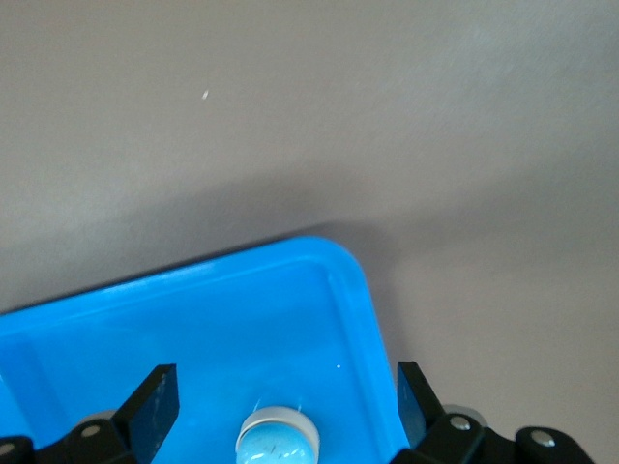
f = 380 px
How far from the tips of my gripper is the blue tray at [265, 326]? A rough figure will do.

about 0.11 meters

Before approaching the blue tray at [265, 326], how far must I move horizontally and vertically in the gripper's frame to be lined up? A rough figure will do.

left by 0.02 meters, down by 0.02 meters

